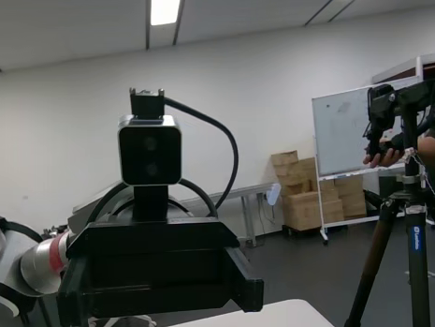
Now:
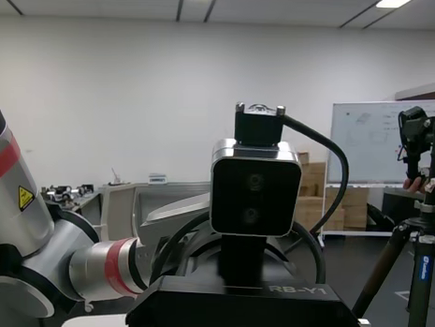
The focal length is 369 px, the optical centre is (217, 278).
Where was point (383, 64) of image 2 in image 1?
[353, 52]
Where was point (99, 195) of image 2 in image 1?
hidden
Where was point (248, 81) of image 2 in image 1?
[225, 92]
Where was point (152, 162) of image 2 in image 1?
hidden
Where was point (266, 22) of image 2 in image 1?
[232, 34]
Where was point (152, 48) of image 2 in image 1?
[127, 79]
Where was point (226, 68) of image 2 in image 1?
[202, 85]
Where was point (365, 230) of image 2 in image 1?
[366, 217]
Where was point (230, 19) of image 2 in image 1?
[197, 37]
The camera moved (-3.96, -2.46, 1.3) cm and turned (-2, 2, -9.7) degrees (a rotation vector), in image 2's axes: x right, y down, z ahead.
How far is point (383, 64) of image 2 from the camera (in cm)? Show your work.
In image 1: (353, 52)
Lens distortion: small
With the camera's turn undone = (353, 52) rotated by (2, -2, 9.7) degrees = (379, 63)
Shift in x = 379 - 383 = -4 px, too small to triangulate
Depth by eye ≈ 497.5 cm
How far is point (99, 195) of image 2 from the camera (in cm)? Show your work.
In image 1: hidden, so can't triangulate
Depth by eye ≈ 496.7 cm
